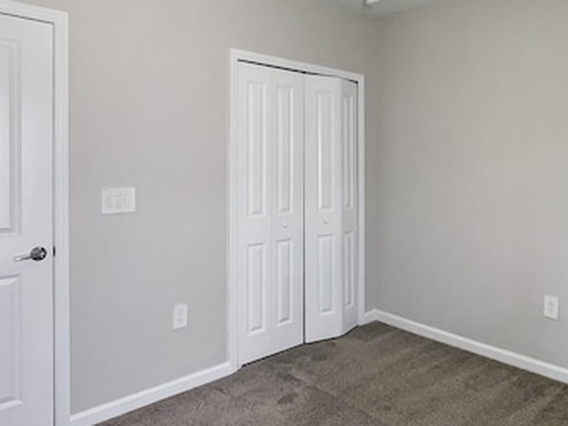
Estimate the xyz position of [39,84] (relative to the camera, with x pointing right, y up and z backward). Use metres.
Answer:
(-1.11, 0.60, -2.27)

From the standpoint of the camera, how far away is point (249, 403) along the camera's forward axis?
259cm

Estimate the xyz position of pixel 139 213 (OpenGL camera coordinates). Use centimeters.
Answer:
(-77, 0, -260)

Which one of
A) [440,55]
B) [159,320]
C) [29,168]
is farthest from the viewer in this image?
[440,55]

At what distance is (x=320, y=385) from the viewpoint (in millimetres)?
2741

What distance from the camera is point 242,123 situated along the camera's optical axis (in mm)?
2957

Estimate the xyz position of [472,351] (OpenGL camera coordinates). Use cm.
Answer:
(135, -98, -309)

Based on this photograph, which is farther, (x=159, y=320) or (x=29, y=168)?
(x=159, y=320)

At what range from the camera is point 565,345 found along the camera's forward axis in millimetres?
2603

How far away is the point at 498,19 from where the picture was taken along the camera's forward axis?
9.33 feet

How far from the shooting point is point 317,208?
3.38 meters

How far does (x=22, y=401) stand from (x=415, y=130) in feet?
9.65

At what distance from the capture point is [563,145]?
2.57 metres

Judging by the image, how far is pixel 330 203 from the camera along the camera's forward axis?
11.3 feet

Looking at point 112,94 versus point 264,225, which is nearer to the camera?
point 112,94

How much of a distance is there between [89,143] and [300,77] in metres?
1.49

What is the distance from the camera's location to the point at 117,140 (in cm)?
251

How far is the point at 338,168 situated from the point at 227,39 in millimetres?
1220

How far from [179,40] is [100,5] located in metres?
0.42

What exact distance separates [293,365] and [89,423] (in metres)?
1.20

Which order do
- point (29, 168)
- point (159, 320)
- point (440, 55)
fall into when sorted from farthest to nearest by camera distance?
point (440, 55), point (159, 320), point (29, 168)

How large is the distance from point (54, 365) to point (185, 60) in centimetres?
175

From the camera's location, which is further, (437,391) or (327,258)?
(327,258)
